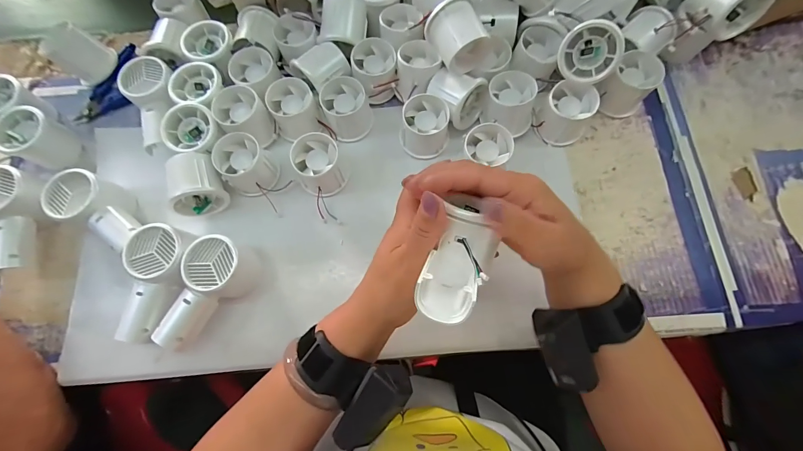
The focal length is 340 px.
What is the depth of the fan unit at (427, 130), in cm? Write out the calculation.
Endpoints: (424, 93), (424, 159)
Physical size ≈ 7.6 cm
Size in the image = 159 - 93 = 66 px
Depth = focal length × physical size / size in the image = 340 × 7.6 / 66 = 39.2 cm
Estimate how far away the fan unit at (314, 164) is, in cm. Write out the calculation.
Endpoints: (308, 132), (326, 196)
Physical size ≈ 7.4 cm
Size in the image = √((326 - 308)² + (196 - 132)²) = 66 px
Depth = focal length × physical size / size in the image = 340 × 7.4 / 66 = 38.1 cm
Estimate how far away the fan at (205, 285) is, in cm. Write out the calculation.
Endpoints: (154, 342), (249, 247)
Physical size ≈ 13.5 cm
Size in the image = √((249 - 154)² + (342 - 247)²) = 134 px
Depth = focal length × physical size / size in the image = 340 × 13.5 / 134 = 34.3 cm
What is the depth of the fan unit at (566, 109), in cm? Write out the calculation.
Endpoints: (566, 79), (566, 146)
Physical size ≈ 7.5 cm
Size in the image = 146 - 79 = 67 px
Depth = focal length × physical size / size in the image = 340 × 7.5 / 67 = 38.1 cm
